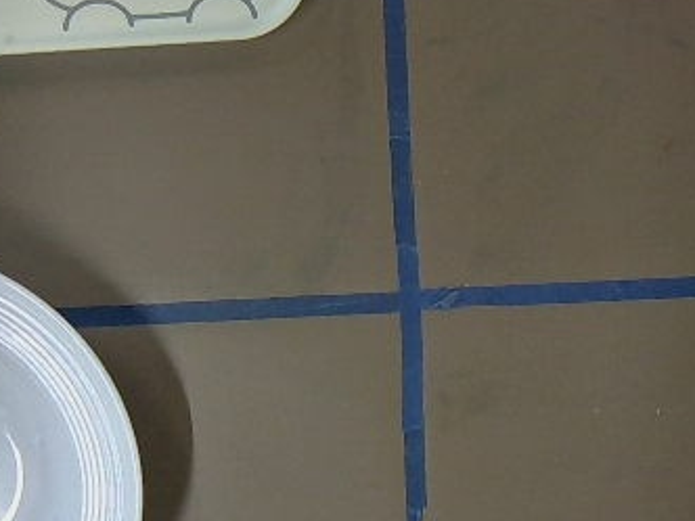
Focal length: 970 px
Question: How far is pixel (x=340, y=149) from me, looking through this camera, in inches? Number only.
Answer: 18.2

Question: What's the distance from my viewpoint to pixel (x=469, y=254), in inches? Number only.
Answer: 18.2

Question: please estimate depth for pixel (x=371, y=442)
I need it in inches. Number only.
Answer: 18.6

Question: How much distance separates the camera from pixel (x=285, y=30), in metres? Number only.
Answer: 0.458

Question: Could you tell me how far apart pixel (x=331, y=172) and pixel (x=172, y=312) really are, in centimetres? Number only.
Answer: 10.1

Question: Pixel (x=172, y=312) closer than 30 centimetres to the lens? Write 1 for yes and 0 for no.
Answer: 0

